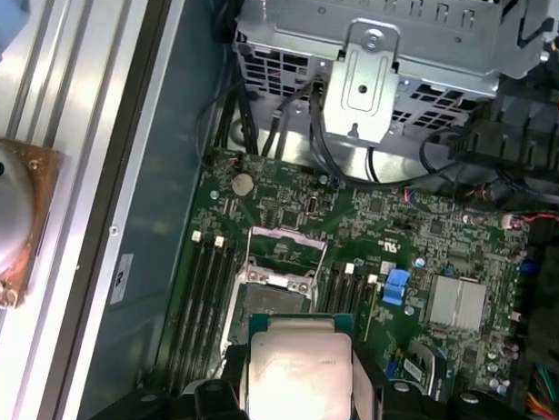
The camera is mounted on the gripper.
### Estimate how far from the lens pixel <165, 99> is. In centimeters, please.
20.0 cm

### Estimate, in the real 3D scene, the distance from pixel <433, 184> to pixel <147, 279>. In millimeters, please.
266 mm

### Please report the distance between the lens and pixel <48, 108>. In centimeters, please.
36.1 cm

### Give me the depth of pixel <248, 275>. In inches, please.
12.5 in

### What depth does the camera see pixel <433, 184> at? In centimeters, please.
34.3 cm

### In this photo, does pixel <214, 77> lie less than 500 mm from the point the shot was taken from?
yes

